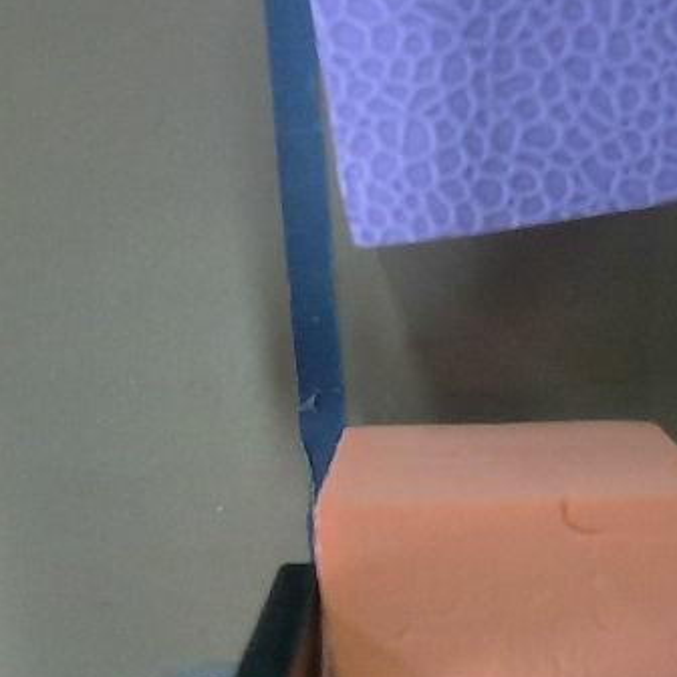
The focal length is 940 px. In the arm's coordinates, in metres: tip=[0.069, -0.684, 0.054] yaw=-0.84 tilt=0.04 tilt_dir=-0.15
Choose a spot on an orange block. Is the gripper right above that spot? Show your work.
Orange block: pixel (522, 573)
Where the gripper would land: (519, 607)
Gap right in the picture ≈ -0.002 m
Gap up in the picture ≈ 0.015 m
Picture right, in the arm's axes = (cos(yaw), sin(yaw)) = (cos(-0.84), sin(-0.84)) = (0.667, -0.745)
Picture up, in the arm's axes = (-sin(yaw), cos(yaw)) = (0.745, 0.667)
Move = gap right × picture right + gap up × picture up = -0.002 × (0.667, -0.745) + 0.015 × (0.745, 0.667) = (0.010, 0.011) m
New position = tip + move = (0.069, -0.684) + (0.010, 0.011) = (0.079, -0.673) m
Length of the move = √(0.010² + 0.011²) = 0.015 m
Lined up (within 0.02 m)? 0.015 < 0.02, so yes
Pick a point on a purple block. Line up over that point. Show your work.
Purple block: pixel (530, 57)
Where the gripper would land: (519, 607)
Gap right in the picture ≈ 0.000 m
Gap up in the picture ≈ 0.087 m
Picture right, in the arm's axes = (cos(yaw), sin(yaw)) = (cos(-0.84), sin(-0.84)) = (0.667, -0.745)
Picture up, in the arm's axes = (-sin(yaw), cos(yaw)) = (0.745, 0.667)
Move = gap right × picture right + gap up × picture up = 0.000 × (0.667, -0.745) + 0.087 × (0.745, 0.667) = (0.065, 0.058) m
New position = tip + move = (0.069, -0.684) + (0.065, 0.058) = (0.134, -0.626) m
Length of the move = √(0.065² + 0.058²) = 0.087 m
Already lined up (within 0.02 m)? 0.087 ≥ 0.02, so no
